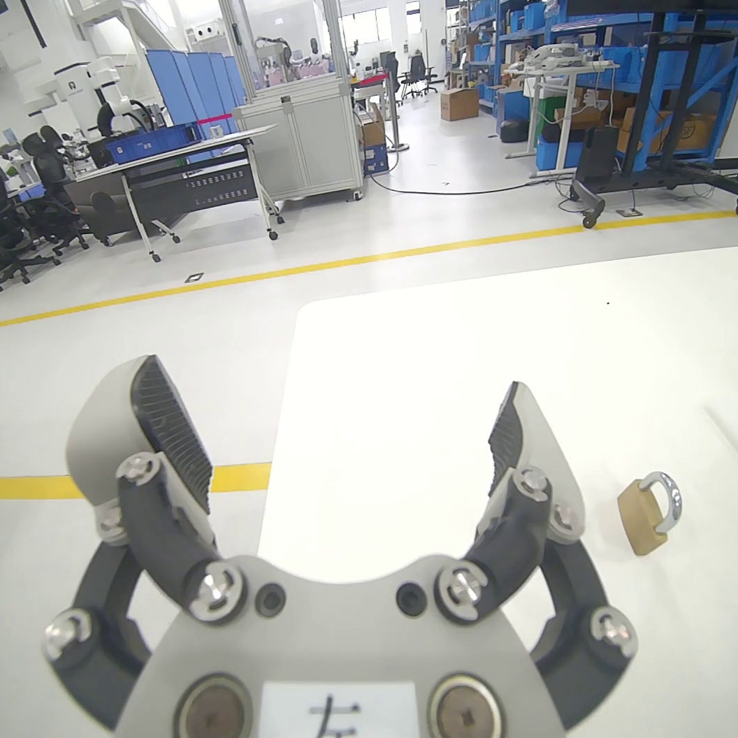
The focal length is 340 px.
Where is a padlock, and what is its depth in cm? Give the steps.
Pixel: (641, 522)
Endpoints: (638, 479), (665, 542)
Span in pixels = √((665 − 638)² + (542 − 479)²) = 69 px
True span ≈ 4.2 cm
Depth = focal length × true span / span in pixels = 340 × 4.2 / 69 = 20.7 cm
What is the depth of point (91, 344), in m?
2.042
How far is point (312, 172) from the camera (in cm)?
282.3
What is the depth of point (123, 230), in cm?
332.5
